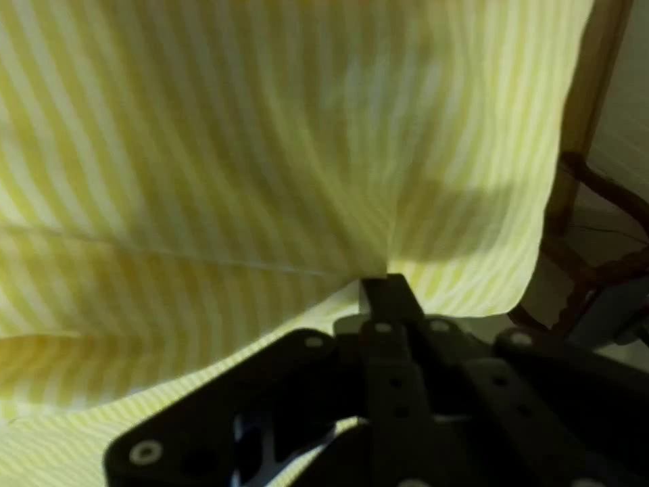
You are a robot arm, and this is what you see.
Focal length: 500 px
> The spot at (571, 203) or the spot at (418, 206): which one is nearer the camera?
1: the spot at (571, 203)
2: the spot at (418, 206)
2
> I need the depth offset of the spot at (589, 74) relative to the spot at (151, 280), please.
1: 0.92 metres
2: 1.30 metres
2
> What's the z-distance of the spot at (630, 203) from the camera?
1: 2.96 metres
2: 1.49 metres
2
